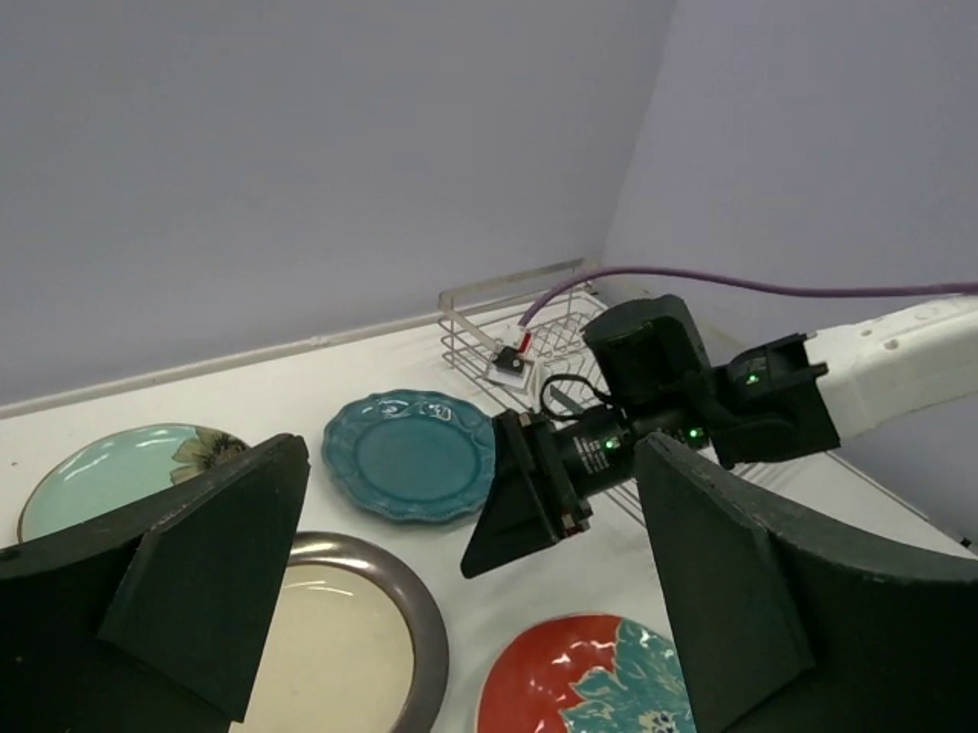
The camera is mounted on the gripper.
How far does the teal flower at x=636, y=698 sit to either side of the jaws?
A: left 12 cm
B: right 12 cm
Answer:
B
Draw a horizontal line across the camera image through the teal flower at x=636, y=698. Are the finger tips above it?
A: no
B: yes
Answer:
B
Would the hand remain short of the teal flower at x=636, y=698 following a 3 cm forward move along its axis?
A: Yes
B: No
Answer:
B
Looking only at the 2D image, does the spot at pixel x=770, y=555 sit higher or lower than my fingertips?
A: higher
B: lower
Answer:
B
